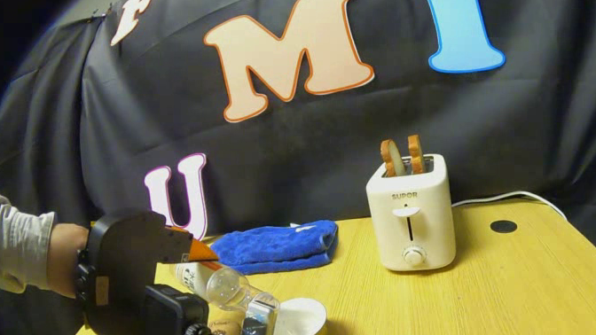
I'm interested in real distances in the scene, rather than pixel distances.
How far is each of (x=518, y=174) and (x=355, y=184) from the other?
0.394 m

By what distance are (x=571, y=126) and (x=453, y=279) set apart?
465 mm

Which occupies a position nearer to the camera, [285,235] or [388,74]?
[388,74]

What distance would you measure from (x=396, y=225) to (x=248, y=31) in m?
0.676

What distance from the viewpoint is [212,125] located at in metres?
0.836

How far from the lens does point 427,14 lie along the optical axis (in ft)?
1.687

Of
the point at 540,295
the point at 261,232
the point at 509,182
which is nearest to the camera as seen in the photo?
the point at 540,295

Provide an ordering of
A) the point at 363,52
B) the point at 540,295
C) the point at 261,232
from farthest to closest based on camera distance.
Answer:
the point at 261,232 → the point at 363,52 → the point at 540,295

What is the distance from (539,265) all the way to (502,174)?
290 millimetres

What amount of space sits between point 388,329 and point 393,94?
0.535m

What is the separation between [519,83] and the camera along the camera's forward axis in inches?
17.53

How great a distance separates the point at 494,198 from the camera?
52.9 cm

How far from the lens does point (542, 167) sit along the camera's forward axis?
0.450 m

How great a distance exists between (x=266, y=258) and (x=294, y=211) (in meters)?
0.243

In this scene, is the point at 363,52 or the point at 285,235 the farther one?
the point at 285,235

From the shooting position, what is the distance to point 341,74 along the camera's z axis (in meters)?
0.646

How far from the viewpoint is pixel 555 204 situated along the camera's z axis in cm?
44.7

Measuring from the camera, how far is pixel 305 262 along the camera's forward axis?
1.745ft

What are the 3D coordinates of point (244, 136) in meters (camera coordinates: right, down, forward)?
(-0.155, -0.103, 0.802)

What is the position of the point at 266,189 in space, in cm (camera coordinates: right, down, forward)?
(-9.1, 6.6, 81.8)

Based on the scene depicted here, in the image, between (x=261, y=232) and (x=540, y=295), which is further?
(x=261, y=232)

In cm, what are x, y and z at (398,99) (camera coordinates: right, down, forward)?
(21.2, -18.0, 60.2)

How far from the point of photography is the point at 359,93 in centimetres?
64.0
